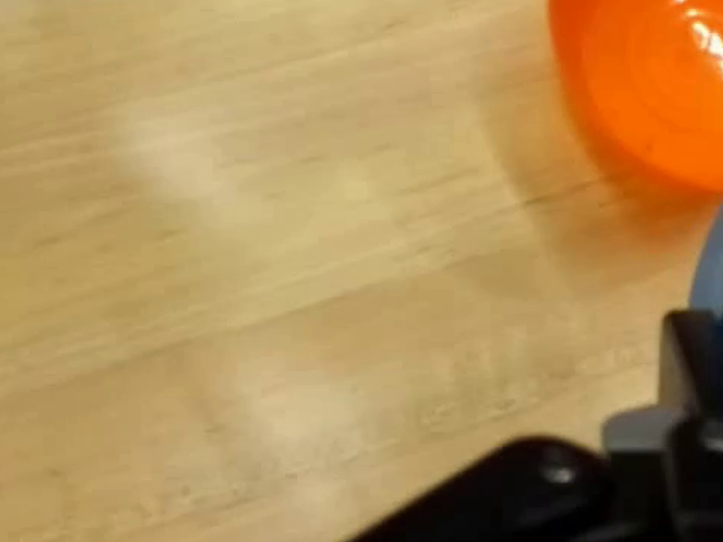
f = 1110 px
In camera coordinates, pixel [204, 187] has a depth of 381 millimetres.
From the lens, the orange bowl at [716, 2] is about 378 millimetres away.
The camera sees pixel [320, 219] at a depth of 377 millimetres.
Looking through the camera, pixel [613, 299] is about 368 millimetres away.
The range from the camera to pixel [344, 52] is 385 millimetres.
